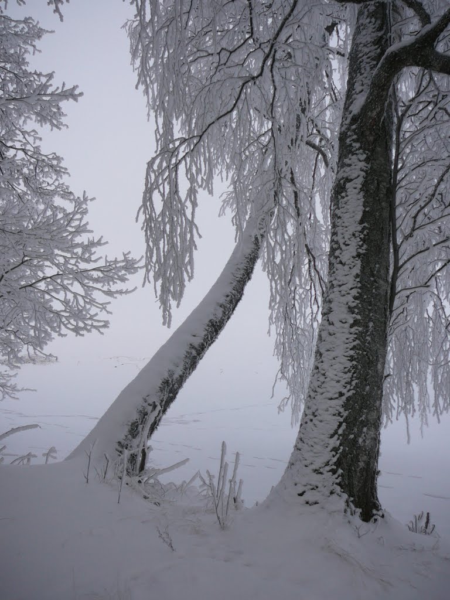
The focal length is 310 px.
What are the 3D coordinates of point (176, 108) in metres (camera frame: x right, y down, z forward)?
(-0.33, -1.28, 2.08)

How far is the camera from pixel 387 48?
1.86m

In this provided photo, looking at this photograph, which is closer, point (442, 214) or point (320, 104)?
point (442, 214)

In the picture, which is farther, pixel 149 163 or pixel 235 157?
pixel 235 157

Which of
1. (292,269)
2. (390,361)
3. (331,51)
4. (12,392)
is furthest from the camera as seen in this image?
(12,392)

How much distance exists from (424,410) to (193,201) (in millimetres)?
3340

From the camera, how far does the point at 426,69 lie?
169cm

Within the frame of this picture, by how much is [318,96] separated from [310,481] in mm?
3611

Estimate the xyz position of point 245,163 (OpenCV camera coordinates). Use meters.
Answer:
(0.16, -1.09, 2.48)

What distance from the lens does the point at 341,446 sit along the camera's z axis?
153cm

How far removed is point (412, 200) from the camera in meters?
2.30

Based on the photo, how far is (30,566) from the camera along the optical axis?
1.05m

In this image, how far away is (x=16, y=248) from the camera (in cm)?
339

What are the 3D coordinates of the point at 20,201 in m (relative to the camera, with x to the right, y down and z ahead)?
(-2.91, -1.40, 4.43)

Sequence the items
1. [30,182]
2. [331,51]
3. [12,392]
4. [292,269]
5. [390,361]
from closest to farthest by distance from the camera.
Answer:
[331,51], [292,269], [390,361], [30,182], [12,392]

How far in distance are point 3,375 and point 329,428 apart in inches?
258

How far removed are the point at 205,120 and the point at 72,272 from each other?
261 centimetres

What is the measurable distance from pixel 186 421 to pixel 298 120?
321 inches

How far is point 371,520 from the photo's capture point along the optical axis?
1.48m

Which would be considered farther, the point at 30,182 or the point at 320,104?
the point at 30,182

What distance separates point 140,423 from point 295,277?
199cm

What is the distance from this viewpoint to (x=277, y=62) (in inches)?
87.2

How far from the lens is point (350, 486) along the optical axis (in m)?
1.49
